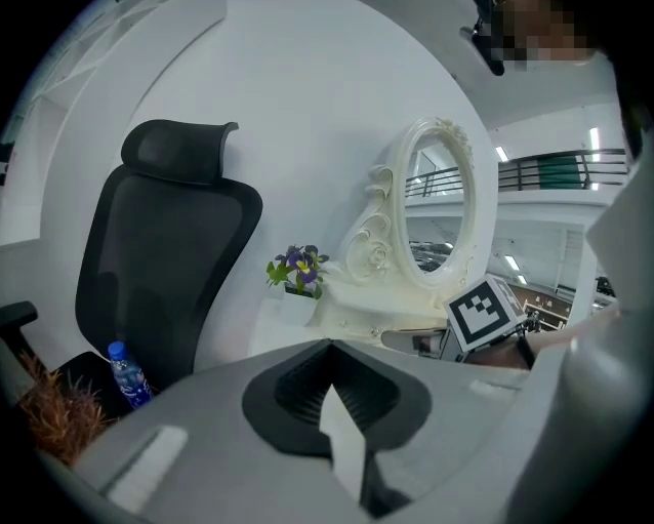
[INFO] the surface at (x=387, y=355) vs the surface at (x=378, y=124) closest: surface at (x=387, y=355)
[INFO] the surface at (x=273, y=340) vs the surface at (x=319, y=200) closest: surface at (x=273, y=340)
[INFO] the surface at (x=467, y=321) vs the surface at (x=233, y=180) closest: surface at (x=467, y=321)
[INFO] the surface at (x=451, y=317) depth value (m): 0.14
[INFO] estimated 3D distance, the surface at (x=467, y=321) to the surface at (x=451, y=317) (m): 0.02
